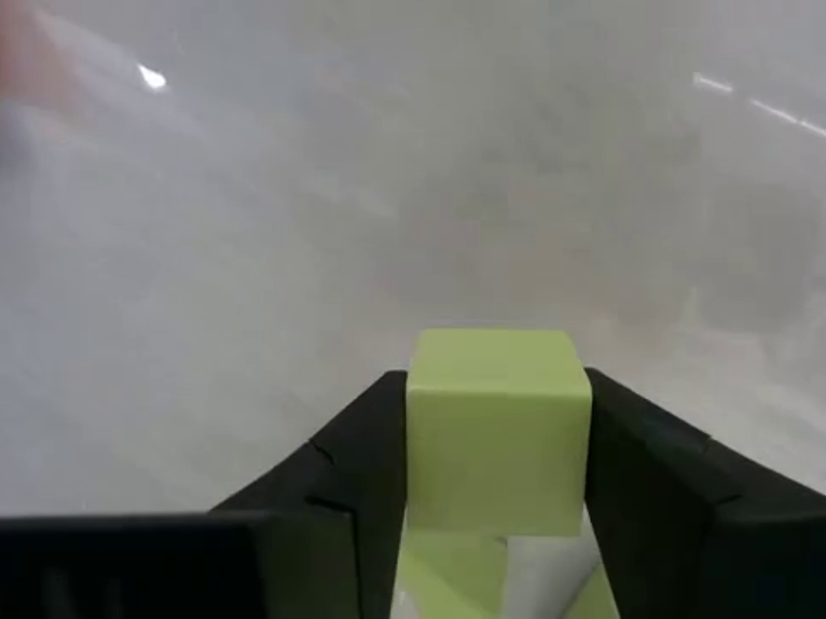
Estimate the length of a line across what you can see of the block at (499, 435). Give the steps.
Actual span ~ 3.8 cm
Edges: (499, 330), (499, 535)
Span in the image = 535 - 330 = 205 px
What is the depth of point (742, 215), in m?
0.135
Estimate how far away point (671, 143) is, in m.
0.134
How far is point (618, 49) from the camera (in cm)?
13.0
